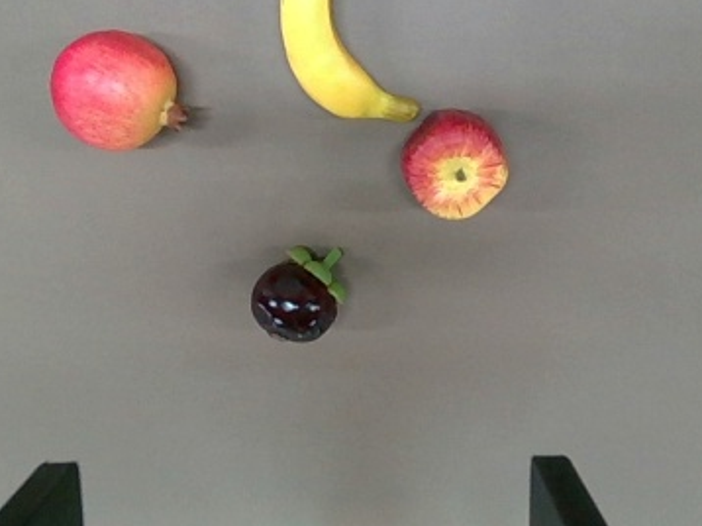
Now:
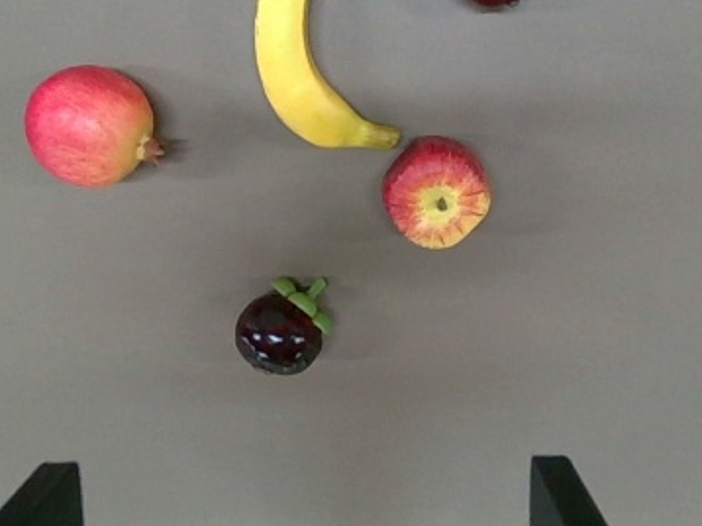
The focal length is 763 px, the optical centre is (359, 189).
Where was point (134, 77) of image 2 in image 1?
[158, 44]
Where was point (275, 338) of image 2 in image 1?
[291, 305]
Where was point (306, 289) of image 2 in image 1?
[322, 258]
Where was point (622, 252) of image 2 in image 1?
[634, 229]
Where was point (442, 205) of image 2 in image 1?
[460, 176]
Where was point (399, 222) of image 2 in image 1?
[417, 192]
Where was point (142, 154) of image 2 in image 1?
[165, 119]
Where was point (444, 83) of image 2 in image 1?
[464, 57]
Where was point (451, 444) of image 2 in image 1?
[459, 416]
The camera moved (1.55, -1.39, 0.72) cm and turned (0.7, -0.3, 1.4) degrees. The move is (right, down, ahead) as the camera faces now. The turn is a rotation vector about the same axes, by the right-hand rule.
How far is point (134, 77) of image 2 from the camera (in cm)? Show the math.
Same point in image 1: (158, 44)
Lens distortion: small
Corrected for the turn = (158, 44) rotated by (-0.7, 0.3, -1.4) degrees = (159, 59)
Parallax in x = 159 - 134 = 25 px
Pixels from centre = 159 - 359 = -200 px
Depth = (focal length * move right - pixels from centre * move ahead) / parallax = (763 * 1.55 - (-200) * 0.72) / 25 = (1182.65 - (-144)) / 25 = 1326.65 / 25 = 53.1 cm
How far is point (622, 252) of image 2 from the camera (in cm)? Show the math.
Same point in image 1: (634, 229)
Lens distortion: small
Corrected for the turn = (634, 229) rotated by (-0.7, 0.3, -1.4) degrees = (640, 232)
Parallax in y = 232 - 252 = -20 px
Pixels from centre = 232 - 189 = 43 px
Depth = (focal length * move down - pixels from centre * move ahead) / parallax = (763 * (-1.39) - 43 * 0.72) / (-20) = (-1060.57 - 30.96) / (-20) = -1091.53 / (-20) = 54.6 cm
